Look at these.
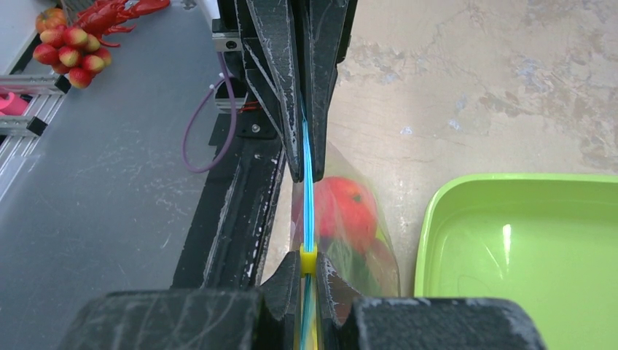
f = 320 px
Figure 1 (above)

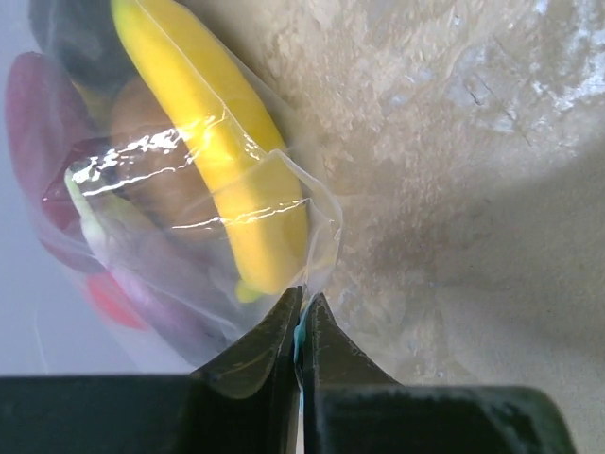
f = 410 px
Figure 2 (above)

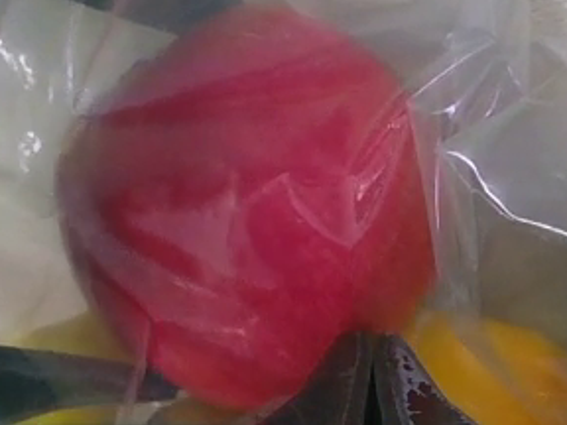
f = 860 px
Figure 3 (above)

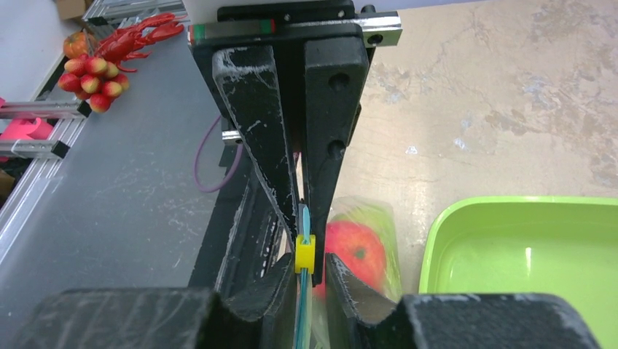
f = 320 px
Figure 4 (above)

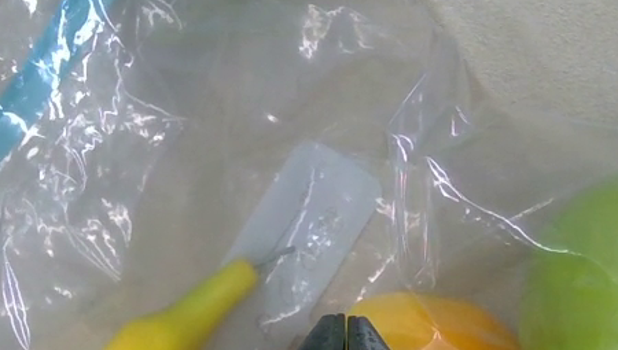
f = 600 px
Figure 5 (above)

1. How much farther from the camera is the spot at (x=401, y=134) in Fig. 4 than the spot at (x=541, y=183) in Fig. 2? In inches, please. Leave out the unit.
15.6
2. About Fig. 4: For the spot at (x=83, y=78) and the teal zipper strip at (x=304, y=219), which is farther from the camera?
spot at (x=83, y=78)
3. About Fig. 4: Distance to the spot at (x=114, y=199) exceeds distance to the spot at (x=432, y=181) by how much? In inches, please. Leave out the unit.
4.7
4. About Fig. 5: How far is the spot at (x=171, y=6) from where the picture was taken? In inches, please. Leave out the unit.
9.8
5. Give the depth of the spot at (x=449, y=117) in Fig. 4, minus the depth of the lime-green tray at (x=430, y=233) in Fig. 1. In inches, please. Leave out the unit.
5.9
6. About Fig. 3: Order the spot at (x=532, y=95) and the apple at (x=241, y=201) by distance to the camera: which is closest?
apple at (x=241, y=201)
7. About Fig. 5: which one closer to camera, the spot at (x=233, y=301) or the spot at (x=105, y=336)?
spot at (x=233, y=301)
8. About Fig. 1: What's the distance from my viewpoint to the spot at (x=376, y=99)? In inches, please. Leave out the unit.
20.4
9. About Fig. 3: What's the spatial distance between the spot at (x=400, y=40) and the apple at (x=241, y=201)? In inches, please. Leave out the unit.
3.3
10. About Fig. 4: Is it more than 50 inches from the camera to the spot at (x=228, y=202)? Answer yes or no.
no
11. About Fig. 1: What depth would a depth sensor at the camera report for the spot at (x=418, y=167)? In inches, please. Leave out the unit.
17.8
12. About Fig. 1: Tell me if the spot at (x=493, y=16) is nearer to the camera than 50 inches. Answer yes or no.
yes
